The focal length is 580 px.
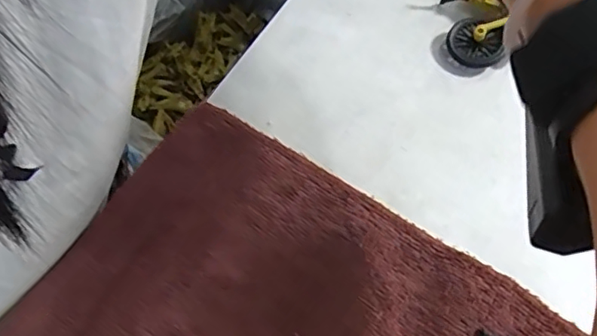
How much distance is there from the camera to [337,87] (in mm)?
372

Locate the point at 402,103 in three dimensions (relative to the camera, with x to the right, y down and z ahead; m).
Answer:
(0.066, -0.041, 0.367)

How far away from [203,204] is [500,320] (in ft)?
0.539

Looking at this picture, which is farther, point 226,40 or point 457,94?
point 226,40

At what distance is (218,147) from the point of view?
1.091ft

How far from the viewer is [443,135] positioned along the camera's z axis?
1.155 feet

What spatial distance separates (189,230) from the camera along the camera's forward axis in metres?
0.309

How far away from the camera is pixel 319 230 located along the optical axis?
1.015 ft

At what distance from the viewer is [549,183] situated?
0.202 m

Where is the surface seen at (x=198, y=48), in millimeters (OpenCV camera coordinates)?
(-195, -233, 1129)

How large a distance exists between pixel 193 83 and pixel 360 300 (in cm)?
84.2

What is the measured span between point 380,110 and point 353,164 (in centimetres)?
4.8

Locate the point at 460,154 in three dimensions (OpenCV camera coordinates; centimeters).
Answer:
(9.6, -0.8, 34.4)

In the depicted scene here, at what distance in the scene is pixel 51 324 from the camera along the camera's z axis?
276 mm

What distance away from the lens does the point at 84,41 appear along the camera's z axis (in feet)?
0.734

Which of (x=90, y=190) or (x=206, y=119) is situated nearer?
(x=90, y=190)

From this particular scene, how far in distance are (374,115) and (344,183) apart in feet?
0.193

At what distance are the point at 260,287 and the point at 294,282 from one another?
0.018 m

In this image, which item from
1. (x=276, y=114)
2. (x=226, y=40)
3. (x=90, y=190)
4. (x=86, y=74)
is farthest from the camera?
(x=226, y=40)

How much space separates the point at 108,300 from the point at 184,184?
0.244ft

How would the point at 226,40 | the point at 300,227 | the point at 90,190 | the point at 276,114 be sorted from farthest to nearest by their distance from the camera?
the point at 226,40 → the point at 276,114 → the point at 300,227 → the point at 90,190

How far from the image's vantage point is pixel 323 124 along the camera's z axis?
35.4 centimetres

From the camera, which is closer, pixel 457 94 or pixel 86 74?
pixel 86 74
